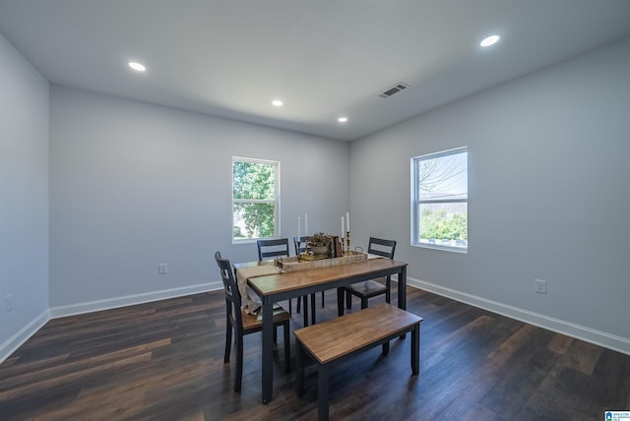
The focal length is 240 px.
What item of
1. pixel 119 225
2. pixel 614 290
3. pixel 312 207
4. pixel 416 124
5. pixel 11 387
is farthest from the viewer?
pixel 312 207

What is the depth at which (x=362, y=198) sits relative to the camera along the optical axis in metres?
4.74

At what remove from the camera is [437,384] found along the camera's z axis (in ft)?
5.57

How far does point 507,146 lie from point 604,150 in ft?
2.43

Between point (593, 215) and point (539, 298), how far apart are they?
3.14ft

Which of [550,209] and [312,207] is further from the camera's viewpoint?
[312,207]

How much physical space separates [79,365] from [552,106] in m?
4.94

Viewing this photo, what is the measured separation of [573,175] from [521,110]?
863mm

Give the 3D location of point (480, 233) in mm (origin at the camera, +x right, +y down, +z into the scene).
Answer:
(2086, 291, 2961)

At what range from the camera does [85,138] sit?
284 centimetres

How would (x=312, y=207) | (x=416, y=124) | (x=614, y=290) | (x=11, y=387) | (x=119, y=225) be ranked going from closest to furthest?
1. (x=11, y=387)
2. (x=614, y=290)
3. (x=119, y=225)
4. (x=416, y=124)
5. (x=312, y=207)

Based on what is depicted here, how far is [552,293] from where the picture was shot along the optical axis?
2418 mm

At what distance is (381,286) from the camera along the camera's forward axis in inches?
98.8

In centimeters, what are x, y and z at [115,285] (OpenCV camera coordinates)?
(-253, 96, 299)

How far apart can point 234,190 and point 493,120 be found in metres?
3.68

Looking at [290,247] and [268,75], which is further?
[290,247]

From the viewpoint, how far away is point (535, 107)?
2.51 meters

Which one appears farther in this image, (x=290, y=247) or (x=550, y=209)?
(x=290, y=247)

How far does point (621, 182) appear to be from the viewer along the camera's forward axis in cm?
206

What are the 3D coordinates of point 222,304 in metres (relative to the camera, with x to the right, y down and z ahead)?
(-1.21, 1.23, 3.08)

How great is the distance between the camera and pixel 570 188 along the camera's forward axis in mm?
2311

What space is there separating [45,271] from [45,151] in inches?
52.7

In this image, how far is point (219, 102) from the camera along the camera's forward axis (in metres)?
3.16
